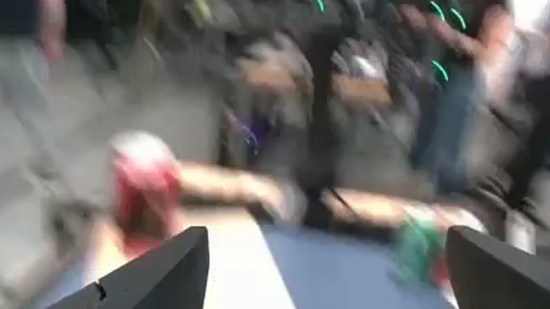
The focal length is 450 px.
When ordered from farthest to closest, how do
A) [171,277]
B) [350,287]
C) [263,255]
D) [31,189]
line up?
[31,189], [350,287], [263,255], [171,277]

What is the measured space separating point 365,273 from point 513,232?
0.962ft

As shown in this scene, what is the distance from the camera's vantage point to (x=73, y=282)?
0.663 meters

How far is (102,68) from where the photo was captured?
3.891 m

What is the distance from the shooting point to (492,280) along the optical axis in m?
0.084

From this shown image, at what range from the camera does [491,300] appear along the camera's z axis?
84mm

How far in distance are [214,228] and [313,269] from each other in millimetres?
255

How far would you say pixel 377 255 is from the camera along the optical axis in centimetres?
85.4

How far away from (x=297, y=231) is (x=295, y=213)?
0.039 meters

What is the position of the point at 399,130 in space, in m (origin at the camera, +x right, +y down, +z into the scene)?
(0.929, -0.178, 3.320)

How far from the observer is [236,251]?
0.563 meters

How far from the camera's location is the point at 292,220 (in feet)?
3.033

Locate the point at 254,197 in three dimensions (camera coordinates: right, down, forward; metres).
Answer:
(-0.044, 0.095, 0.966)

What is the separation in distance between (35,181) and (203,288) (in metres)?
2.771

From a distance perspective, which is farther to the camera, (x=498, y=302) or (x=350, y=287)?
(x=350, y=287)

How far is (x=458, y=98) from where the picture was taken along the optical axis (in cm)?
262.8

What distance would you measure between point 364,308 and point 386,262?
0.486 ft

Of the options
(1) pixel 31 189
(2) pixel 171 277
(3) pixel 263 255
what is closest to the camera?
(2) pixel 171 277

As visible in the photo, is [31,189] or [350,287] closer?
[350,287]

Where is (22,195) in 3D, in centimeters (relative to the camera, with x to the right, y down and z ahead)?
(-135.6, 22.0, 241.5)

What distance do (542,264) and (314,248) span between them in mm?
790

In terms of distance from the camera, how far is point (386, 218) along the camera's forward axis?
939mm
